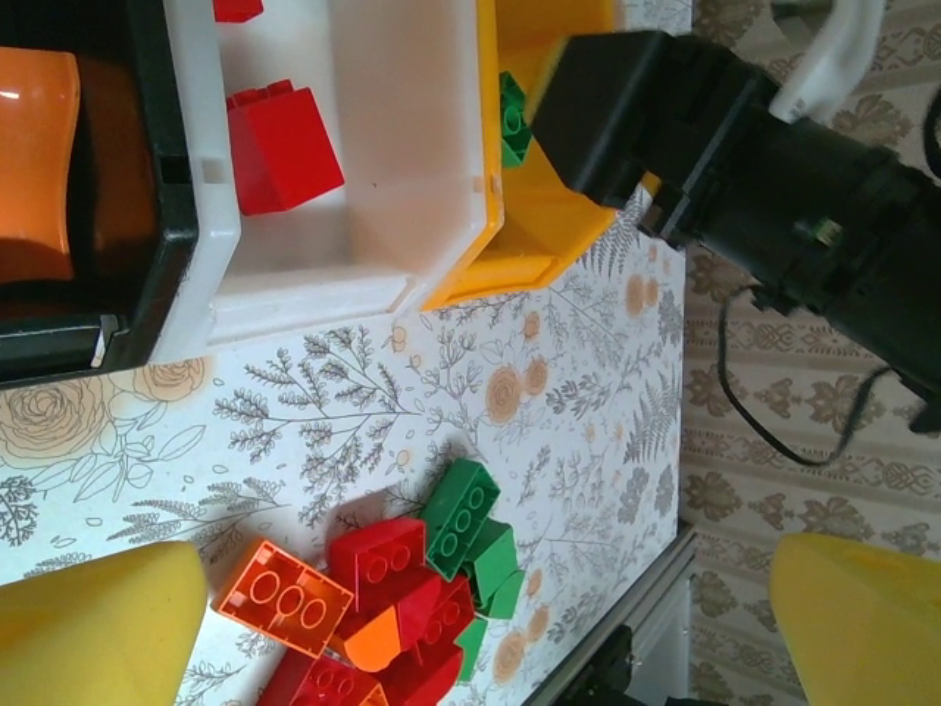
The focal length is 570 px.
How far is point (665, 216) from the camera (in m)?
0.204
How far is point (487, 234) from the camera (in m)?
0.244
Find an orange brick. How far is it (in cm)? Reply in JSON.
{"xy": [37, 162], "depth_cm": 15.2}
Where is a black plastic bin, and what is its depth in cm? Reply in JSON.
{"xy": [162, 177], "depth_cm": 13.9}
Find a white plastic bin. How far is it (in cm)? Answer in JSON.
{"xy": [397, 147], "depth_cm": 24.9}
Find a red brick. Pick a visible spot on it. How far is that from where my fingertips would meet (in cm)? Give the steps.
Where the fingertips would meet: at (486, 563), depth ≈ 9.4 cm
Red brick: at (287, 147), depth ≈ 21.3 cm
Ahead = object depth - fingertip depth = 21.3 - 9.4 = 11.9 cm
Right of the fingertips ≈ -7.2 cm
Down from the fingertips ≈ -11.2 cm
Straight-line distance = √(ahead² + right² + down²) = √(11.9² + (-7.2)² + (-11.2)²) = 17.9 cm
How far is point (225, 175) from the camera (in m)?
0.150
